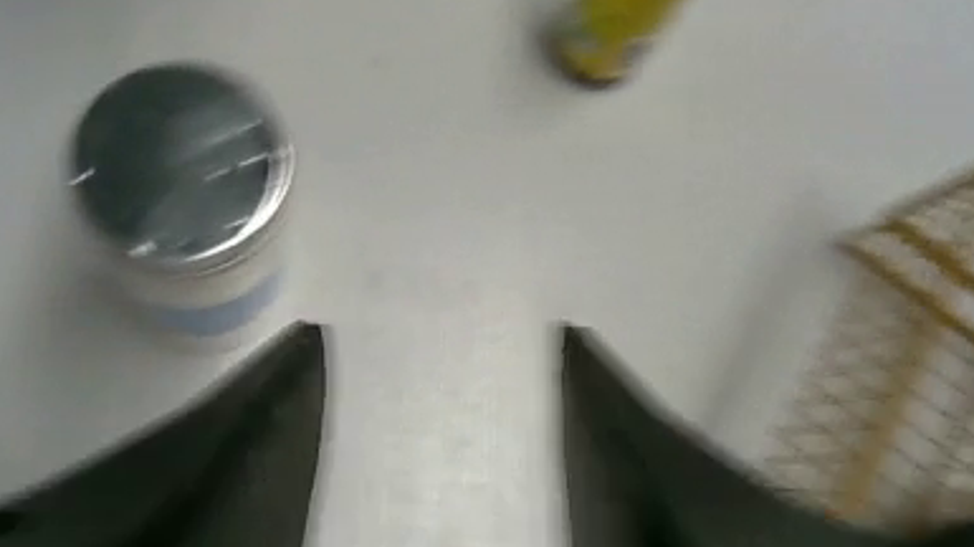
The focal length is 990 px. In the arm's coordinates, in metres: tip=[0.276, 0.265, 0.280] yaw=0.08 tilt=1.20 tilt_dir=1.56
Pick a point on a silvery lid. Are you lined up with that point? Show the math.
Silvery lid: pixel (180, 155)
Going straight down, the gripper lands at: (309, 474)
Offset right in the image ≈ -0.049 m
Offset up in the image ≈ 0.072 m
Image right, in the arm's axes = (cos(yaw), sin(yaw)) = (cos(0.08), sin(0.08)) = (0.997, 0.080)
Image up, in the arm's axes = (-sin(yaw), cos(yaw)) = (-0.080, 0.997)
Move = offset right · image right + offset up · image up = -0.049 · (0.997, 0.080) + 0.072 · (-0.080, 0.997) = (-0.055, 0.068) m
New position = tip + move = (0.276, 0.265) + (-0.055, 0.068) = (0.221, 0.333) m
Length of the move = √((-0.055)² + 0.068²) = 0.087 m
Lined up (within 0.02 m)? 0.087 ≥ 0.02, so no
